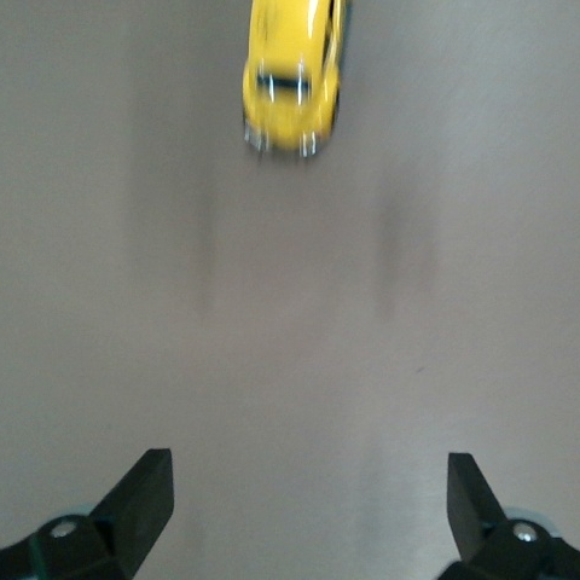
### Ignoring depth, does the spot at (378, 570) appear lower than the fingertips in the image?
yes

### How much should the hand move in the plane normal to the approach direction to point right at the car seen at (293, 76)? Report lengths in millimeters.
left by 12 millimeters, up by 149 millimeters

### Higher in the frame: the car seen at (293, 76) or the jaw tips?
the car seen at (293, 76)

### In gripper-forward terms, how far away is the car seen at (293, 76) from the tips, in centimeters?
approx. 6.0 centimeters

